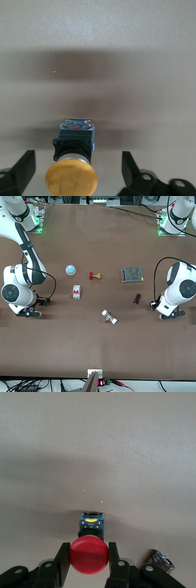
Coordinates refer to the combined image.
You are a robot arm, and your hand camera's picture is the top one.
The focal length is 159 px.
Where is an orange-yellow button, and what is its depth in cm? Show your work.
Location: (71, 178)
Edges: (45, 177), (97, 177)
Apparent size = 97 - 45 = 52 px
Physical size ~ 3.8 cm
Distance from the camera = focal length * physical size / apparent size = 159 * 3.8 / 52 = 11.6 cm
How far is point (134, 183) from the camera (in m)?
0.101
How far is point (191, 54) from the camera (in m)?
0.163
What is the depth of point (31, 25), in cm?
15.1
